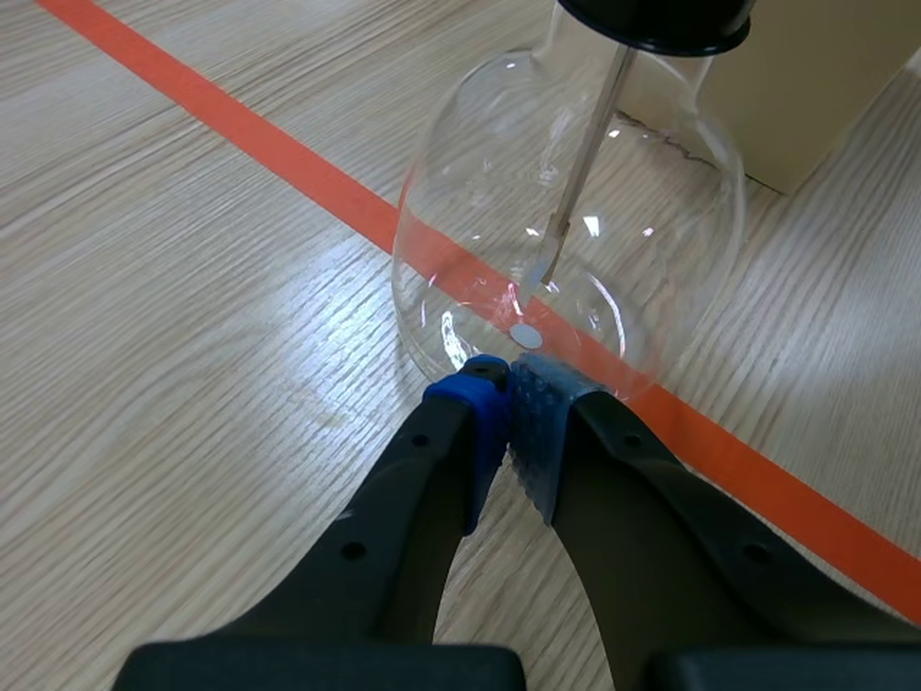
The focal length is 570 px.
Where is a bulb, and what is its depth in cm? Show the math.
Position in the image: (612, 303)
Edges: (415, 157), (715, 290)
Apparent span = √((715 - 415)² + (290 - 157)²) = 328 px
Real span ≈ 13.3 cm
Distance = focal length · real span / apparent span = 570 · 13.3 / 328 = 23.1 cm
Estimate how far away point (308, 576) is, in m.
0.064
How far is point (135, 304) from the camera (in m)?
0.190
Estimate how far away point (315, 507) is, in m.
0.164
